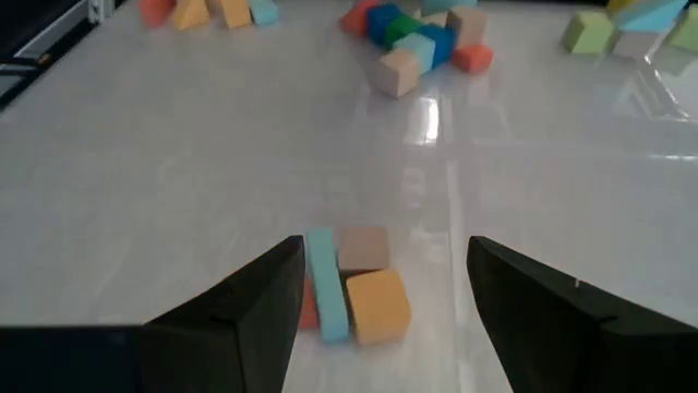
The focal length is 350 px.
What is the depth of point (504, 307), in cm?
8.3
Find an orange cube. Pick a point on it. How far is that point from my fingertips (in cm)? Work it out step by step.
Where the fingertips would meet: pixel (382, 255), depth ~ 10.9 cm
Orange cube: pixel (471, 58), depth ~ 34.9 cm
Ahead = object depth - fingertip depth = 34.9 - 10.9 = 24.0 cm
Right of the fingertips ~ 11.2 cm
Down from the fingertips ~ -15.4 cm
Total distance = sqrt(ahead**2 + right**2 + down**2) = sqrt(24.0**2 + 11.2**2 + (-15.4)**2) = 30.6 cm
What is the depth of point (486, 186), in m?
0.275
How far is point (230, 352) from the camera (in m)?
0.055
